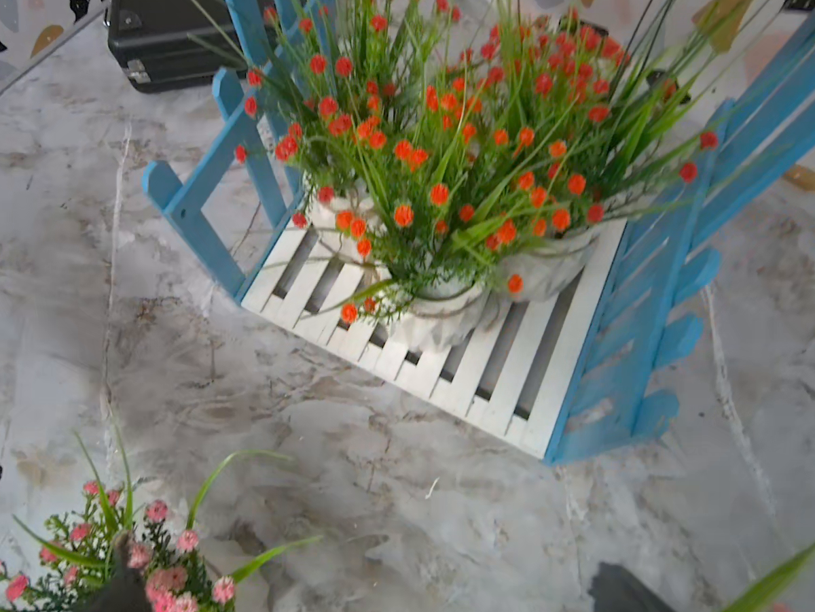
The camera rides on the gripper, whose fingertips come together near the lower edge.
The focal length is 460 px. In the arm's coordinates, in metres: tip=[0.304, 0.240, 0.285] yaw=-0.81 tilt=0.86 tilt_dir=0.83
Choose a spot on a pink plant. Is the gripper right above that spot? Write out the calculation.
Pink plant: at (226, 587)
Spot straight below the gripper: (402, 552)
Offset right in the picture ≈ -0.080 m
Offset up in the picture ≈ -0.011 m
Picture right, in the arm's axes = (cos(yaw), sin(yaw)) = (cos(-0.81), sin(-0.81)) = (0.689, -0.724)
Picture up, in the arm's axes = (-sin(yaw), cos(yaw)) = (0.724, 0.689)
Move = offset right × picture right + offset up × picture up = -0.080 × (0.689, -0.724) + (-0.011) × (0.724, 0.689) = (-0.063, 0.050) m
Target = tip + move = (0.304, 0.240) + (-0.063, 0.050) = (0.241, 0.290) m
Length of the move = √((-0.063)² + 0.050²) = 0.080 m
Lined up (within 0.02 m)? 0.080 ≥ 0.02, so no
